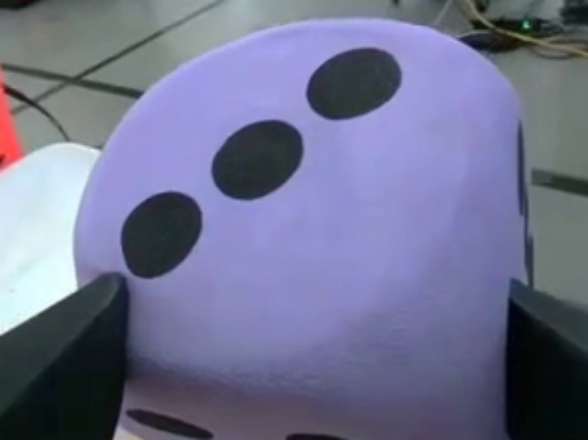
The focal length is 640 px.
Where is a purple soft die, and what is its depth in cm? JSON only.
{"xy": [301, 217], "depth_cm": 9.6}
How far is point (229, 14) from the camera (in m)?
3.577
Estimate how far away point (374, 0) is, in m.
3.314
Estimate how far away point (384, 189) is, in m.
0.093
